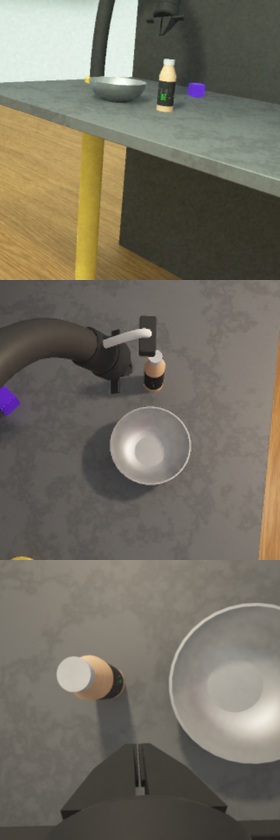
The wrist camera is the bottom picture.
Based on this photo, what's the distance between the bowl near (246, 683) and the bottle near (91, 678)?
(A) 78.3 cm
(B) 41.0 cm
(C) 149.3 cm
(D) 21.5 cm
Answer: D
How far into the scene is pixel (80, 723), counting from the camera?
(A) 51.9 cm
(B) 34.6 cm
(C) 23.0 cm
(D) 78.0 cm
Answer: B
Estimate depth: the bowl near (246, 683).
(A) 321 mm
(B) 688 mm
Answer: A
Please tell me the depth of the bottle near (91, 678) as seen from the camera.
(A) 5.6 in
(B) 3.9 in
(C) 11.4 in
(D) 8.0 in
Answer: D
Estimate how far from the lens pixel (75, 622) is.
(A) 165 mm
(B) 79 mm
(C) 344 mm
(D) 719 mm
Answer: C
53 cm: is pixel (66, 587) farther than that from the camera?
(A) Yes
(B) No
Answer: B
